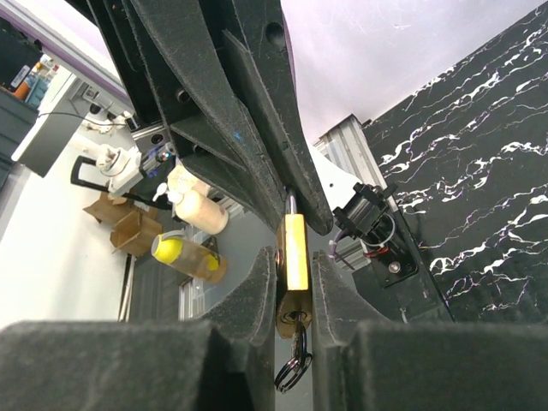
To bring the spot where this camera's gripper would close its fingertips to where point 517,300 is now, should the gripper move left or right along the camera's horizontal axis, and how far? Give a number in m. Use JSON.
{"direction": "right", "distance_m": 0.320}

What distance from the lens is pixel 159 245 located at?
78.5cm

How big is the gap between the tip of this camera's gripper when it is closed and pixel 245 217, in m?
0.793

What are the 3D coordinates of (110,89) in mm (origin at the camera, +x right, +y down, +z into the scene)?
(-288, -205, 678)

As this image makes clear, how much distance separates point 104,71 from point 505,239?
0.703 metres

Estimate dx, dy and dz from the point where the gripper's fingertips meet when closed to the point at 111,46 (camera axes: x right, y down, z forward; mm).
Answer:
(-69, -83, 6)

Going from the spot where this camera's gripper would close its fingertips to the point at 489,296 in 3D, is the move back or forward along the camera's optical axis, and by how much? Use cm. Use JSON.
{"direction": "forward", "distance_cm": 34.1}

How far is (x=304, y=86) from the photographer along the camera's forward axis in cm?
78.3

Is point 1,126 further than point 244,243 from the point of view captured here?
Yes

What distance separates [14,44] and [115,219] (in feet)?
6.698

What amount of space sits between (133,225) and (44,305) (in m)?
0.716

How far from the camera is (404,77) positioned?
2.530ft

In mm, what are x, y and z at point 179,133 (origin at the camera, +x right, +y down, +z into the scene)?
(-42, -32, 169)

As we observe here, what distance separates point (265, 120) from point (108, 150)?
1347 mm

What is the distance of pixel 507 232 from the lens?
514mm

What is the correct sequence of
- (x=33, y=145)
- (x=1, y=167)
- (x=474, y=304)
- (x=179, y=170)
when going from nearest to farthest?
(x=474, y=304), (x=33, y=145), (x=179, y=170), (x=1, y=167)

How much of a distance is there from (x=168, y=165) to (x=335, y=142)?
69.5cm

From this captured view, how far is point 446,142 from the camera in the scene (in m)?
0.653

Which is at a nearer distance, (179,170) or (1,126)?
(179,170)

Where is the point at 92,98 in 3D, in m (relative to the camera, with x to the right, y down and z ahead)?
(-0.423, -0.252, 0.902)

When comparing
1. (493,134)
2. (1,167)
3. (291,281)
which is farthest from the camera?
(1,167)

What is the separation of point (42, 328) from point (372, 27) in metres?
0.779

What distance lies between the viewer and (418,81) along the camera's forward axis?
762 mm

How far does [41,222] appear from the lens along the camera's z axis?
2.334 meters

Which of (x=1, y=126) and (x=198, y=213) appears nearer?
(x=198, y=213)

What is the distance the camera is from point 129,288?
8.576ft

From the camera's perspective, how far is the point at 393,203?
26.39 inches
